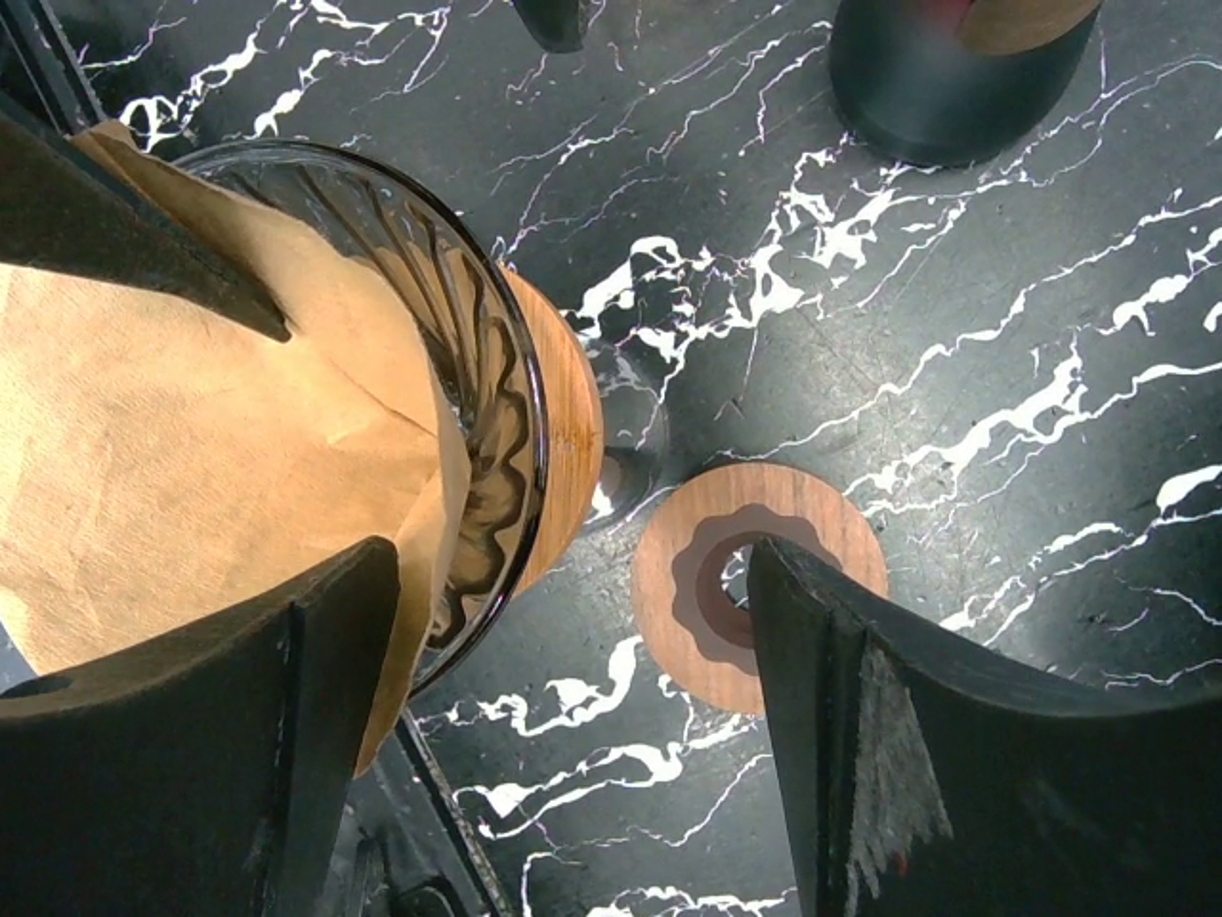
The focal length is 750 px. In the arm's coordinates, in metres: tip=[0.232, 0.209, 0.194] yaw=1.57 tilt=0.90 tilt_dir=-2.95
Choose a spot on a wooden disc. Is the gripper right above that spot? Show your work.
Wooden disc: at (736, 505)
Spot straight below the gripper: (571, 550)
Offset right in the image: about 0.025 m
Offset up in the image: about 0.001 m
Image right, in the arm's axes = (cos(yaw), sin(yaw)) = (cos(1.57), sin(1.57)) = (0.001, 1.000)
Image up, in the arm's axes = (-sin(yaw), cos(yaw)) = (-1.000, 0.001)
Move = offset right * image right + offset up * image up = 0.025 * (0.001, 1.000) + 0.001 * (-1.000, 0.001) = (-0.001, 0.025) m
New position = tip + move = (0.232, 0.209) + (-0.001, 0.025) = (0.231, 0.234) m
Length of the move = sqrt((-0.001)^2 + 0.025^2) = 0.025 m
Lined up (within 0.02 m)? 0.025 >= 0.02, so no
